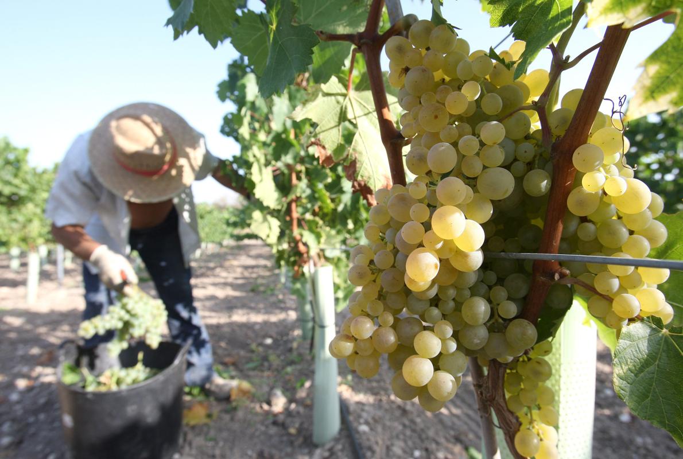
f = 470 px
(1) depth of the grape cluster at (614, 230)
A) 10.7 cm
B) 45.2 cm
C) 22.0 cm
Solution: B
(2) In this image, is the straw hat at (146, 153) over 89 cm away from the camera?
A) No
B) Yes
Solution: B
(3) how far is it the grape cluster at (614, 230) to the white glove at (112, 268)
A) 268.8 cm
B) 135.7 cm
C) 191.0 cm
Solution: B
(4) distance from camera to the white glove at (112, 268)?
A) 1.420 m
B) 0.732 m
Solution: A
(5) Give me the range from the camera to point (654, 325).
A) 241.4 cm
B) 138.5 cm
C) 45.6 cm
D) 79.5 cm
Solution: C
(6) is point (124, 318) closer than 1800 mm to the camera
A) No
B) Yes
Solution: B
